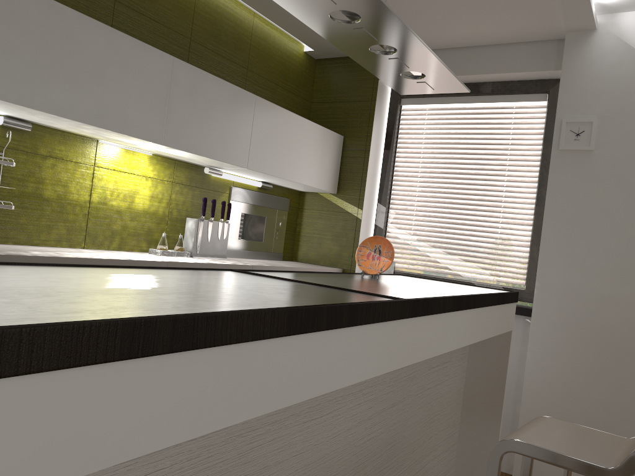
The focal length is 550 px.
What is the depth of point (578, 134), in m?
3.15
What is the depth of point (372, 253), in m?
2.45
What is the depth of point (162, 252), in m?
2.97
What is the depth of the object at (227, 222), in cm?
336.0
